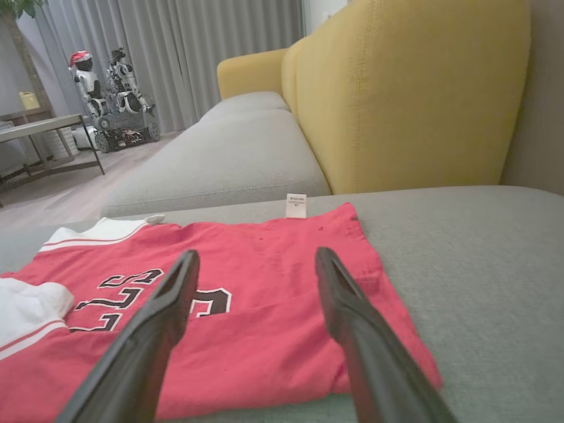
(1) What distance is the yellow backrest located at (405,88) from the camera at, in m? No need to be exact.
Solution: Roughly 0.5 meters.
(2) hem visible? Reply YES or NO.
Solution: YES.
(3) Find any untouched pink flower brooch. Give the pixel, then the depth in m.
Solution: Not in the image.
